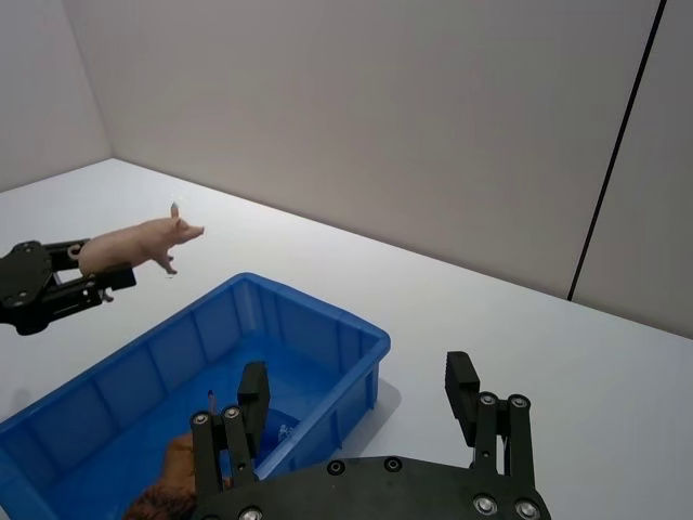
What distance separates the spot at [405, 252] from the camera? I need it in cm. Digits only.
58.1
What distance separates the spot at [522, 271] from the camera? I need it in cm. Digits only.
50.9
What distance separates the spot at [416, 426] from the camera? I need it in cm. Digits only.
35.5
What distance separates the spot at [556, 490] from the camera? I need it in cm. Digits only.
30.4
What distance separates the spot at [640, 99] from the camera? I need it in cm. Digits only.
36.8
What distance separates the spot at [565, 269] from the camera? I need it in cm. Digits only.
47.6
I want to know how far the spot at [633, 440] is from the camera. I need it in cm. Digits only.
33.4
